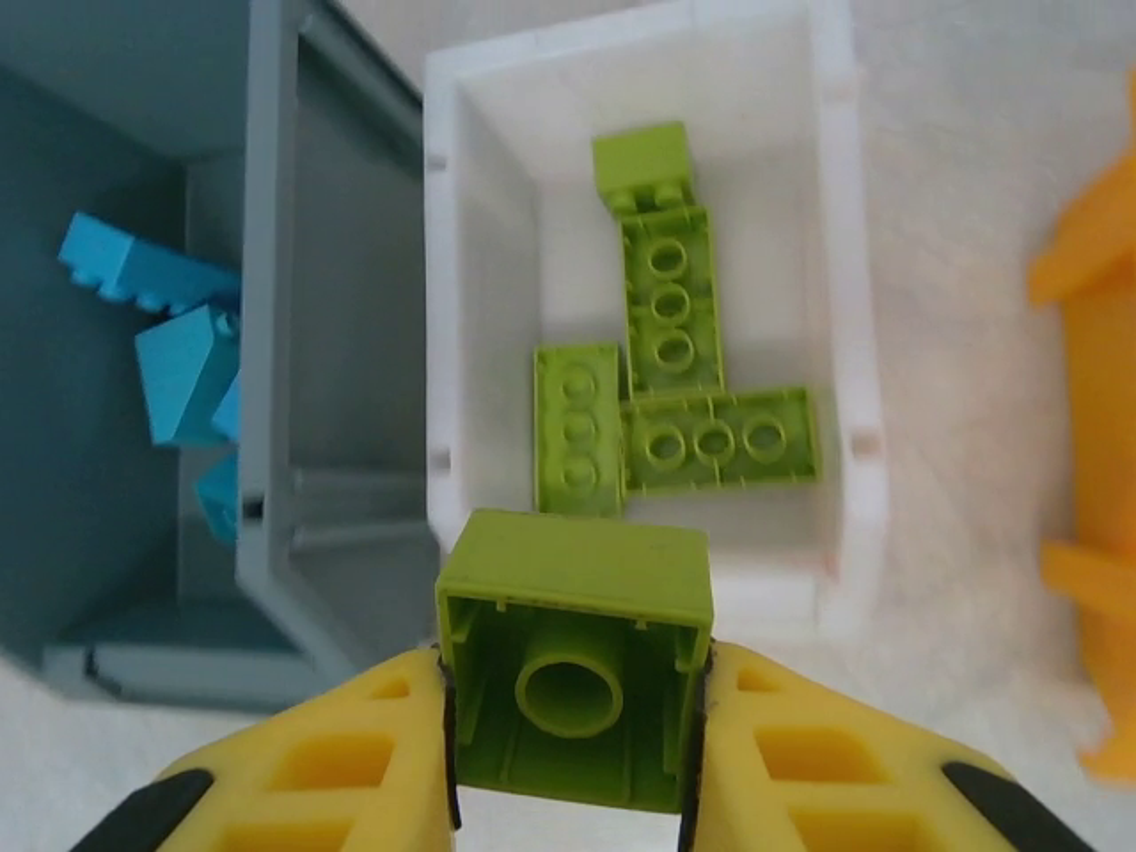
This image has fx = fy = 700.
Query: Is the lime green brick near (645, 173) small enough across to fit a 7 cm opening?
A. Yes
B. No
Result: A.
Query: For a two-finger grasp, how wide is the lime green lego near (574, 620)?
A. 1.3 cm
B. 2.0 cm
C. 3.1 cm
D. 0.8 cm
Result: C.
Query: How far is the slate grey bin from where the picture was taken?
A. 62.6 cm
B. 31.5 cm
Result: B.
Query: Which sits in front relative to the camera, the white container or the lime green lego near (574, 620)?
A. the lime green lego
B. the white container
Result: A.
